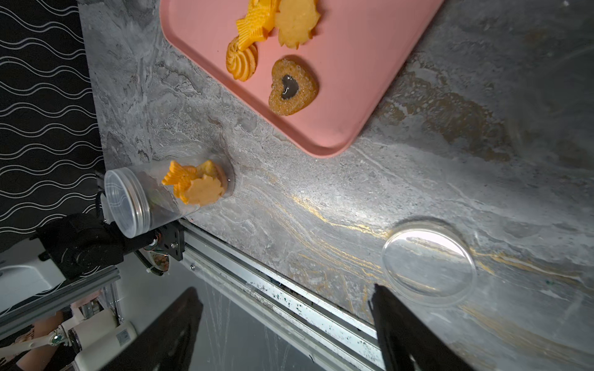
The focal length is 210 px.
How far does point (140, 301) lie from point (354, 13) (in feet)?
2.470

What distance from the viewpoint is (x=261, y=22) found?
18.9cm

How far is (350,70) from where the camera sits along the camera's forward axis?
0.174 metres

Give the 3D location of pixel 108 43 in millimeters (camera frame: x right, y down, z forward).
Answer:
(-347, -249, 400)

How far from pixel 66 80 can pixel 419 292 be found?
78.2 centimetres

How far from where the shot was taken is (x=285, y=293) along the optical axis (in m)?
0.271

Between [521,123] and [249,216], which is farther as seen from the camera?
[249,216]

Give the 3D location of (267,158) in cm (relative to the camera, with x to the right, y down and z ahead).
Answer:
(-2.4, -2.5, 24.5)

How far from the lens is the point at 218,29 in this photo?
0.796ft

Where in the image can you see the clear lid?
(428, 260)

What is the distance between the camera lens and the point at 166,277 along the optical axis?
448 mm

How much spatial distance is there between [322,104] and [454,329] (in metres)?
0.212

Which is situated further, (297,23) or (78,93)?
(78,93)

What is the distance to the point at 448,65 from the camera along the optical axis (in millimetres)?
143

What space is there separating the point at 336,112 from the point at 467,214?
12.6cm

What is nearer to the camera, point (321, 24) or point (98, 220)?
point (321, 24)

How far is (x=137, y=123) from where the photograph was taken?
0.399 metres

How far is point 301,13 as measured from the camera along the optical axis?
0.565ft
